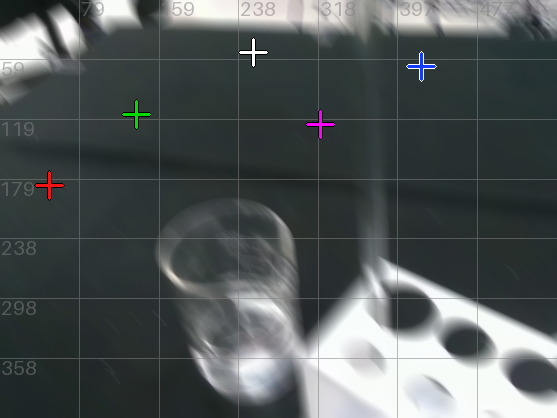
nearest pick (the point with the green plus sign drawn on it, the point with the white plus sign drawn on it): The point with the green plus sign drawn on it
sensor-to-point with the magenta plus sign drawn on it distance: 54 centimetres
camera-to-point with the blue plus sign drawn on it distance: 61 centimetres
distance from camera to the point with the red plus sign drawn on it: 50 centimetres
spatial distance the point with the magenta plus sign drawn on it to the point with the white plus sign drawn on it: 21 centimetres
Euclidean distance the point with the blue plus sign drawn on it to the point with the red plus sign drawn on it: 42 centimetres
